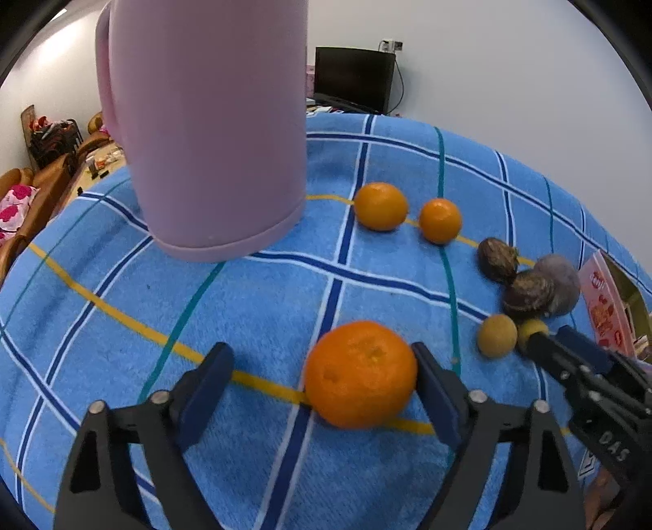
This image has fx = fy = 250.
- I want to know how far pixel [328, 293] is from the camera.
- ~5.6 in
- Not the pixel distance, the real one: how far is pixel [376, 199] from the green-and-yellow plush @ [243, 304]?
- This photo doesn't show any green-and-yellow plush.
- Quick one: depth of the orange @ [360, 372]?
- ~3.3 in
- Where in the image can you see a pink jug?
- [204, 122]
